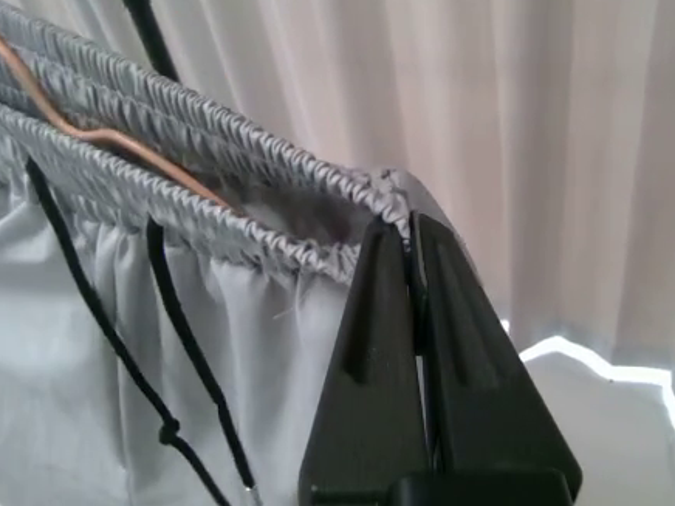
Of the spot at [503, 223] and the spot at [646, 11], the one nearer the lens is the spot at [646, 11].
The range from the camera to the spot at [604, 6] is 31 in.
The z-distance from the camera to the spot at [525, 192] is 42 in.
